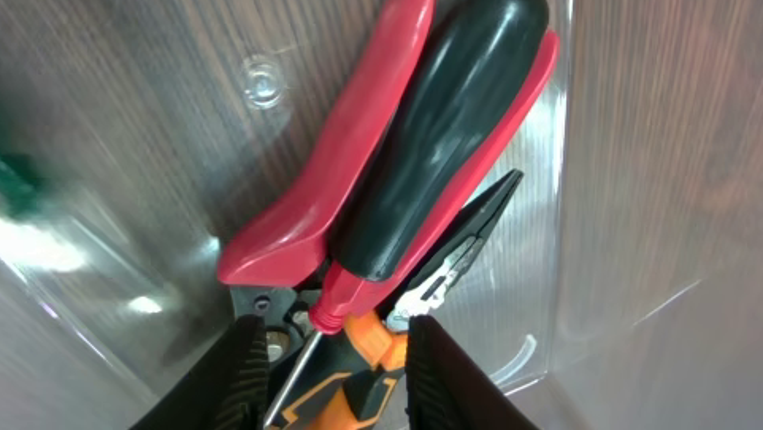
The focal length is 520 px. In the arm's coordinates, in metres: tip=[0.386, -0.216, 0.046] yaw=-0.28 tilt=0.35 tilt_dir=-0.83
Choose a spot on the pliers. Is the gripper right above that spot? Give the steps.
Pliers: pixel (321, 261)
Going straight down, the gripper lands at: (296, 216)
Gap right in the picture ≈ 0.005 m
Gap up in the picture ≈ -0.015 m
Picture right, in the arm's axes = (cos(yaw), sin(yaw)) = (cos(-0.28), sin(-0.28)) = (0.961, -0.276)
Picture up, in the arm's axes = (-sin(yaw), cos(yaw)) = (0.276, 0.961)
Move = gap right × picture right + gap up × picture up = 0.005 × (0.961, -0.276) + (-0.015) × (0.276, 0.961) = (0.001, -0.016) m
Goal = tip + move = (0.386, -0.216) + (0.001, -0.016) = (0.387, -0.232) m
Distance to move = √(0.001² + (-0.016)²) = 0.016 m
Lined up (within 0.02 m)? 0.016 < 0.02, so yes
